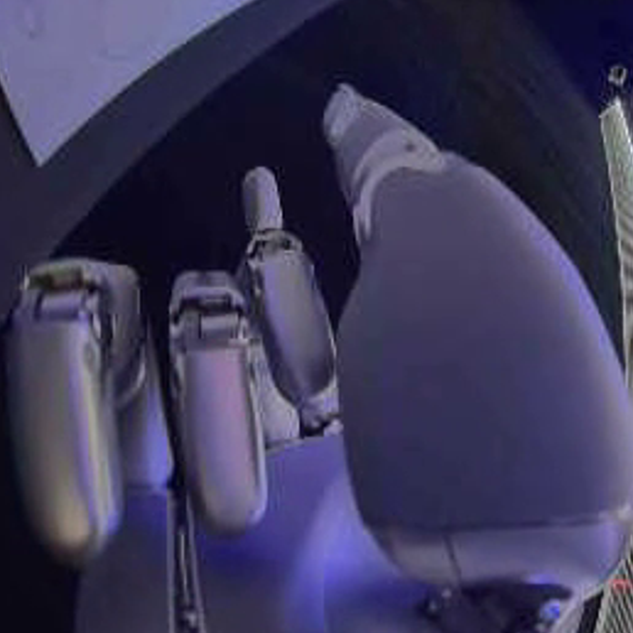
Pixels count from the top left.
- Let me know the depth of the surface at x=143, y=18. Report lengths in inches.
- It's roughly 6.5 in from the lens.
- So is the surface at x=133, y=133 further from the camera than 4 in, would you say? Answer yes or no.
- yes
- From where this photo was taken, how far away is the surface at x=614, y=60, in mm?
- About 1532 mm.
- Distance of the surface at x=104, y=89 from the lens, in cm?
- 18.2 cm from the camera.
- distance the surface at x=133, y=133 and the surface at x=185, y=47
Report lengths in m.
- Best guess: 0.076 m.
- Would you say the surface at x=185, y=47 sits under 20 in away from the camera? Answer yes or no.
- yes
